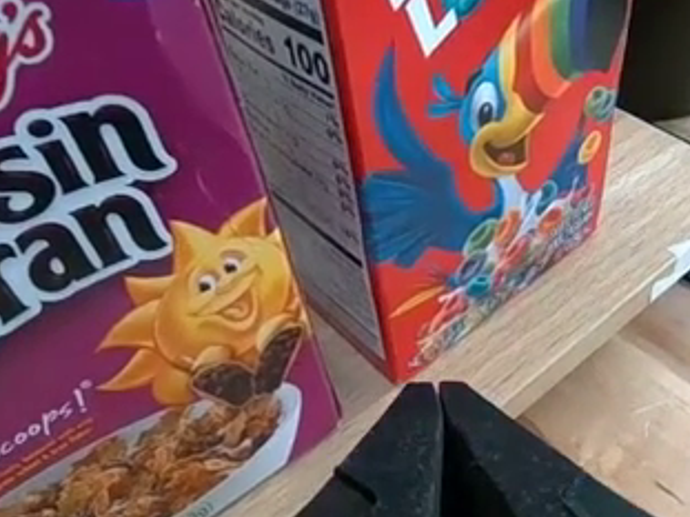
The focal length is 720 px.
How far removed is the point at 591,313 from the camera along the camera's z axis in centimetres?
17.7

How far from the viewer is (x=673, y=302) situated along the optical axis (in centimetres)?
22.9

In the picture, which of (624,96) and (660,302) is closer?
(660,302)

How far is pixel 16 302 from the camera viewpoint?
9.8 centimetres

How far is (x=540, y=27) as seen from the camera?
0.131 m

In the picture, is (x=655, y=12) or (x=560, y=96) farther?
(x=655, y=12)

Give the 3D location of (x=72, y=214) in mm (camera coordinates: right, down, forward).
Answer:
(-35, -6, 96)

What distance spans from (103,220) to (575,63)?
3.83 inches

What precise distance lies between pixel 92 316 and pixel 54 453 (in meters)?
0.027

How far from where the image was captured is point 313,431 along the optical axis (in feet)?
0.513

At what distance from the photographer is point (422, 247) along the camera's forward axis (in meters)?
0.145

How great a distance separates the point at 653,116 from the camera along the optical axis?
288mm

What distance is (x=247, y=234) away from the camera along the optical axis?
115 millimetres

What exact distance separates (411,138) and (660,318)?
14.0 cm

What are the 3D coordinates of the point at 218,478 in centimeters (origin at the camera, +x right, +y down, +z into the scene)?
(-2.5, 4.4, 14.4)

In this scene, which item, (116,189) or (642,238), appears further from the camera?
(642,238)

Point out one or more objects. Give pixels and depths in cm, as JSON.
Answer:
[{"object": "red box", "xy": [484, 87], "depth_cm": 13.0}]

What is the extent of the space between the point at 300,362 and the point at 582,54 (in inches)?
3.27
